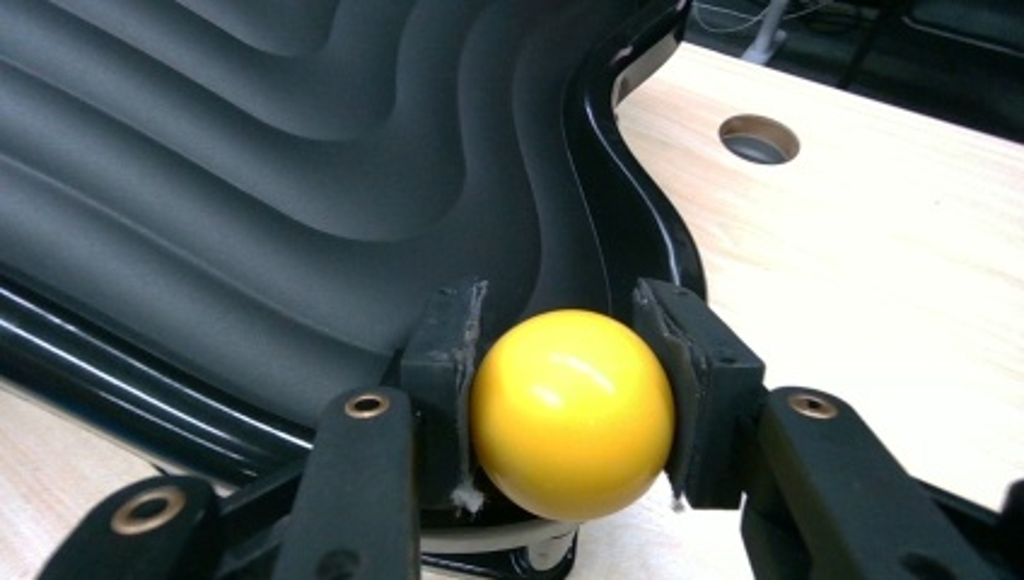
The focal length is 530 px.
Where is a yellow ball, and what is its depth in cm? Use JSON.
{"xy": [571, 409], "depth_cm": 7.1}
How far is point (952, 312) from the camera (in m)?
0.256
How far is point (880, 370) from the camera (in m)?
0.237
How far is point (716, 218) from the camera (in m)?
0.291
